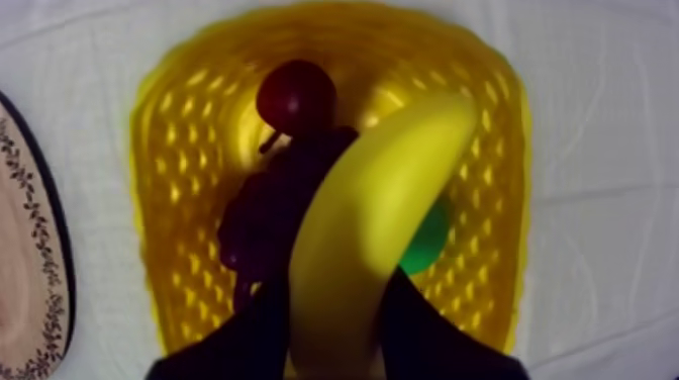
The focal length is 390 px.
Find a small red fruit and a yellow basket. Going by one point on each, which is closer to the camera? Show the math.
Small red fruit: at (296, 95), depth: about 21.0 cm
Yellow basket: at (172, 131), depth: about 17.4 cm
Compare the depths: 17.4 < 21.0
Answer: yellow basket
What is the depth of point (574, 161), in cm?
28.4
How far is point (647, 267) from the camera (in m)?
0.32
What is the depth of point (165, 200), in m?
0.17
